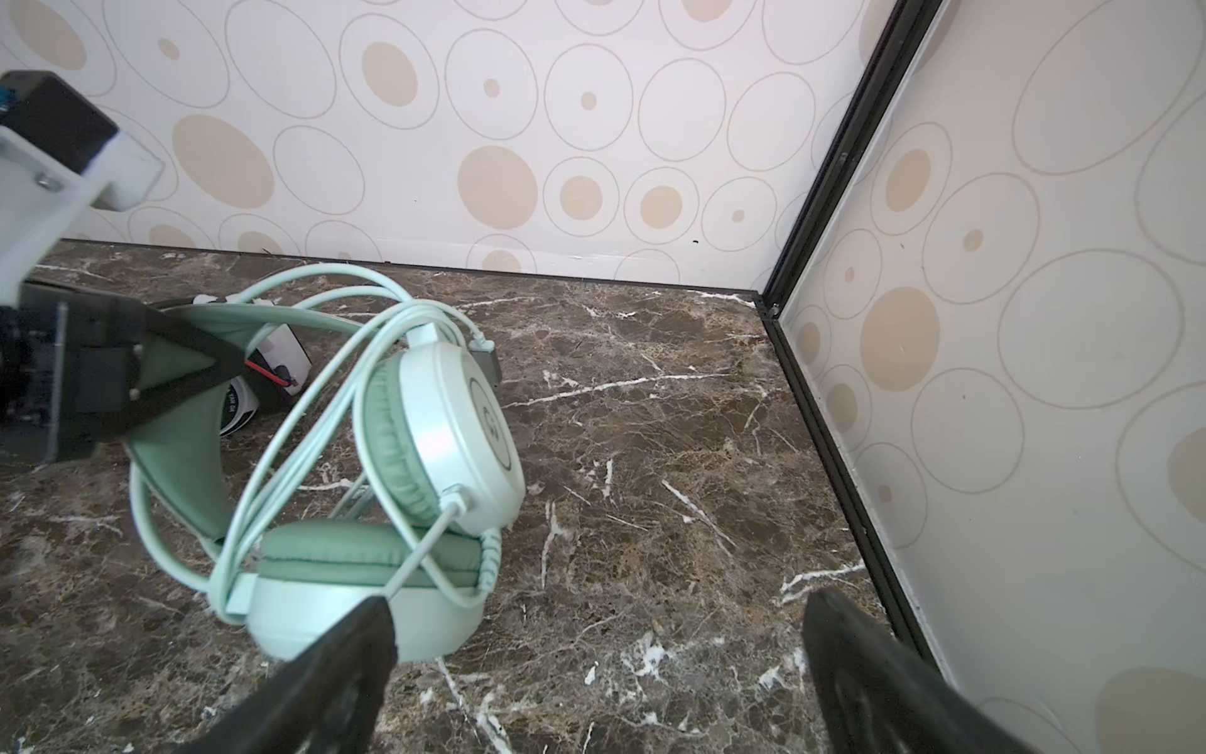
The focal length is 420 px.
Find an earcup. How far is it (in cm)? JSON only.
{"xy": [387, 433], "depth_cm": 17.0}
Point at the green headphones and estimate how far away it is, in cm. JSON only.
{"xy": [441, 477], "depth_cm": 17.0}
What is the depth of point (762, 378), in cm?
52.2
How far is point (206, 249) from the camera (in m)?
0.58
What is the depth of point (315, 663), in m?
0.07
